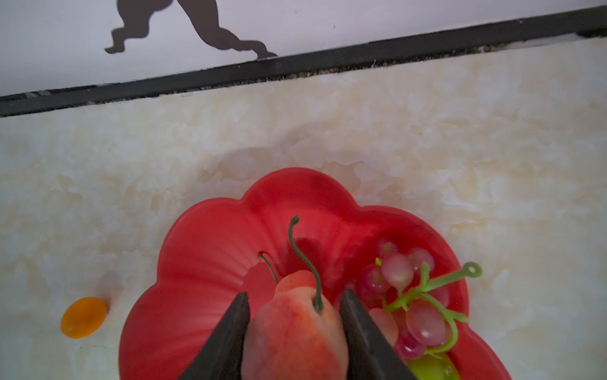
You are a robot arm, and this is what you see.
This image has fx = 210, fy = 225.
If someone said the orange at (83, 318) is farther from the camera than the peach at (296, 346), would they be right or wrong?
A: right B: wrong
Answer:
A: right
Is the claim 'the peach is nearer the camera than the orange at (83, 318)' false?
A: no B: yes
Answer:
A: no
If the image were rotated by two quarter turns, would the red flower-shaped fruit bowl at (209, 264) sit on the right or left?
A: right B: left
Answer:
A: right
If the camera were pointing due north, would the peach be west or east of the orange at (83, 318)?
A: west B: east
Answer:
B: east
